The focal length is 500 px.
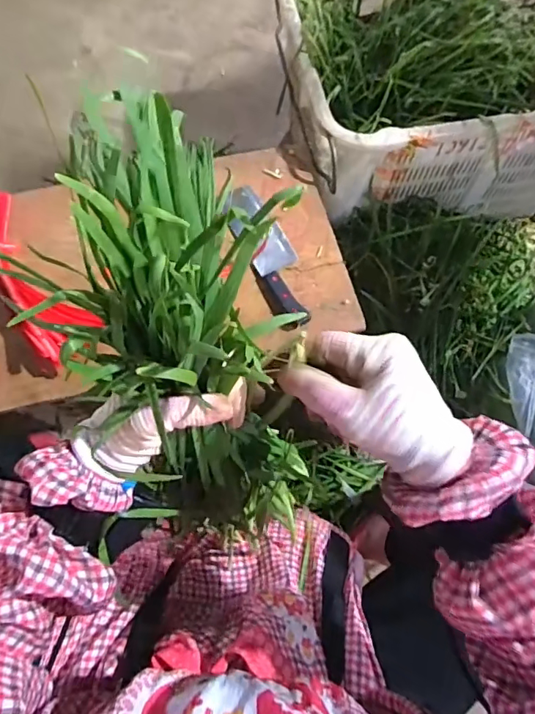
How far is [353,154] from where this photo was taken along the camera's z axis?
845 millimetres

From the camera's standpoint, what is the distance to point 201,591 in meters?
0.57

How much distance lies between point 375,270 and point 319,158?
0.23m

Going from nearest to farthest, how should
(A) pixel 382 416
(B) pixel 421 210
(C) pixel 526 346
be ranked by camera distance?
1. (A) pixel 382 416
2. (C) pixel 526 346
3. (B) pixel 421 210

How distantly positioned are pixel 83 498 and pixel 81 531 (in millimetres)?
55

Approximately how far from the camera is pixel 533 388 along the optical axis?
803mm

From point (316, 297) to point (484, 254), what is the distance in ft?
1.59

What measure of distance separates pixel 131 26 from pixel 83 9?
5.86 inches

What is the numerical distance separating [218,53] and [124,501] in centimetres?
137.8

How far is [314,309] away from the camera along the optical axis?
0.77 m

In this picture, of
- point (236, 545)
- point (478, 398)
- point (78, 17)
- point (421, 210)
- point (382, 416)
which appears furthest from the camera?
point (78, 17)

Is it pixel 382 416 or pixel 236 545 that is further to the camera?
pixel 236 545

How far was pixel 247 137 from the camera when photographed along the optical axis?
49.14 inches

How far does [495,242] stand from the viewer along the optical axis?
3.731ft

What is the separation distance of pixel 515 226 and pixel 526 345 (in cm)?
48.0

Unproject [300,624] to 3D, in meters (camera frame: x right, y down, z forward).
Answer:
(0.033, 0.270, 0.504)

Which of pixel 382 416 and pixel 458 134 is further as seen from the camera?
pixel 458 134

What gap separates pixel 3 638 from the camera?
344mm

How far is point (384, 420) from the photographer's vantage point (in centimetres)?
31.3

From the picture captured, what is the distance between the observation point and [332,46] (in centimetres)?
95.3

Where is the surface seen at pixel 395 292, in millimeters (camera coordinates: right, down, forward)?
(247, -125, 966)

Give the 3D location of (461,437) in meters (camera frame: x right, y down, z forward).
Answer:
(0.126, 0.052, 0.326)

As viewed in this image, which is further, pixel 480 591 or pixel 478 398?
pixel 478 398
